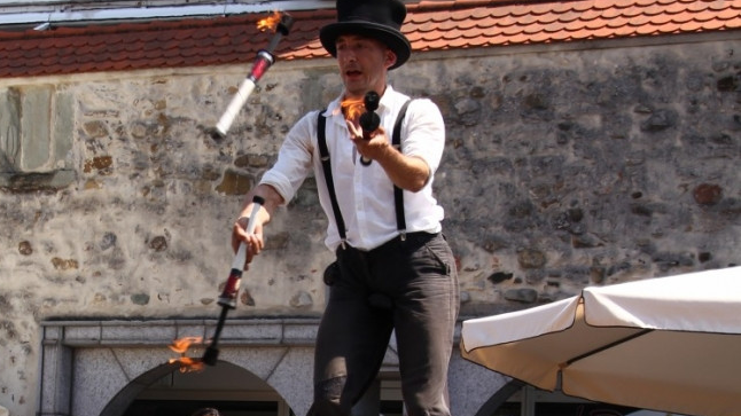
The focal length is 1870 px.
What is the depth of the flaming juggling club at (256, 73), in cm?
515.6
